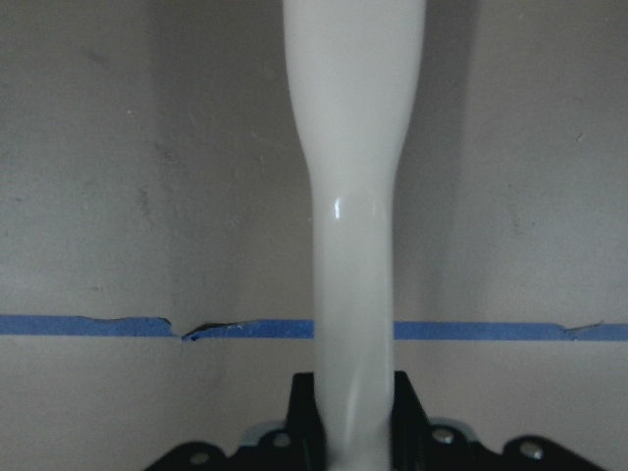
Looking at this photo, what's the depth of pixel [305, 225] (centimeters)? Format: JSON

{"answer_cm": 19.8}

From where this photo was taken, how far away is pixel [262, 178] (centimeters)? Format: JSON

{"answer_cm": 19.0}

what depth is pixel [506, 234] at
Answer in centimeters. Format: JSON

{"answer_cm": 20.8}

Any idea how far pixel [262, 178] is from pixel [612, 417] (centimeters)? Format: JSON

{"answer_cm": 23.0}

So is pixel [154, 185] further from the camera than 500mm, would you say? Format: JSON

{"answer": false}

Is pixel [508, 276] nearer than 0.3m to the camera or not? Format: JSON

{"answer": true}

